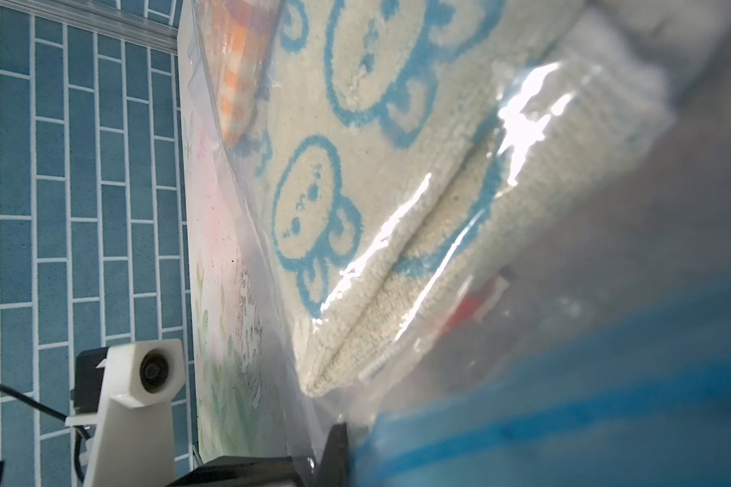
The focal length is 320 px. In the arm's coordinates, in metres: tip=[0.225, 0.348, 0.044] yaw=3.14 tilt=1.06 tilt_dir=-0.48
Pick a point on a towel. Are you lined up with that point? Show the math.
Towel: pixel (405, 45)
Going straight down, the gripper lands at: (397, 416)
Offset right in the picture ~ 0.006 m
Offset up in the picture ~ 0.108 m
Picture right, in the arm's axes = (cos(yaw), sin(yaw)) = (cos(3.14), sin(3.14)) = (-1.000, 0.002)
Picture up, in the arm's axes = (-sin(yaw), cos(yaw)) = (-0.002, -1.000)
Move = offset right * picture right + offset up * picture up = 0.006 * (-1.000, 0.002) + 0.108 * (-0.002, -1.000) = (-0.006, -0.108) m
New position = tip + move = (0.225, 0.348) + (-0.006, -0.108) = (0.219, 0.240) m
Distance to move = sqrt((-0.006)**2 + (-0.108)**2) = 0.108 m
Lined up (within 0.02 m)? 0.108 >= 0.02, so no
